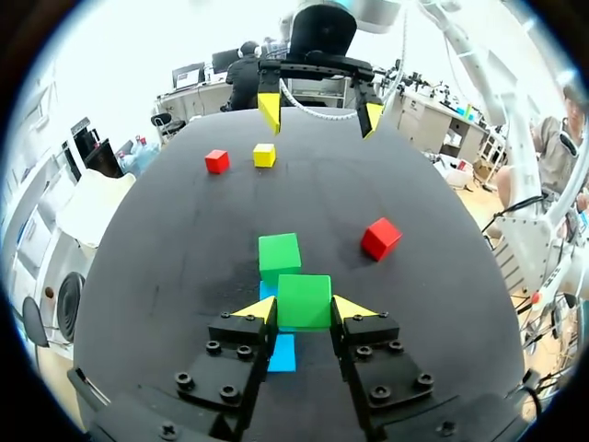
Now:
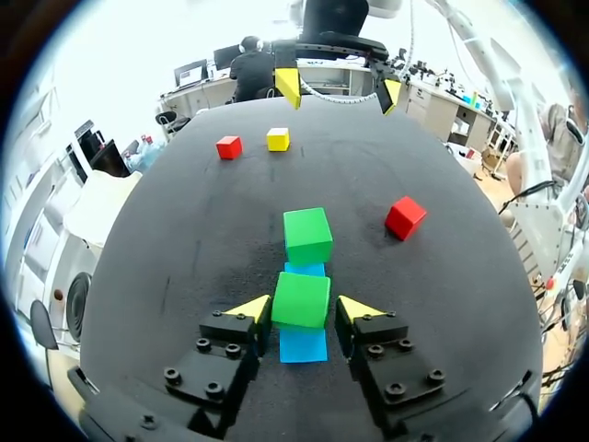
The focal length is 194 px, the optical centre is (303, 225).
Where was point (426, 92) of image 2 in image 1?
[420, 104]
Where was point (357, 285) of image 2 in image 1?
hidden
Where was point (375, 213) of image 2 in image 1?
[352, 233]
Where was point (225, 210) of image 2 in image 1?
[210, 225]
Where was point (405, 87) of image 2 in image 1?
[399, 99]
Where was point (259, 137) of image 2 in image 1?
[246, 152]
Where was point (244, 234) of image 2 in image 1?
[227, 249]
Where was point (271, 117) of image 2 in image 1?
[260, 130]
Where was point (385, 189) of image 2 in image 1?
[364, 208]
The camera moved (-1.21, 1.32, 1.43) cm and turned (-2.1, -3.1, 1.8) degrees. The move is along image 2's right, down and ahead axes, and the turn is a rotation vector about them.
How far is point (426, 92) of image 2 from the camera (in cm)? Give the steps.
Same point in image 1: (420, 104)
Lens distortion: too large to triangulate
Depth ≈ 118.5 cm
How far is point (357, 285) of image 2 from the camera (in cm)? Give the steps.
Same point in image 1: hidden, so can't triangulate
Depth ≈ 16.4 cm
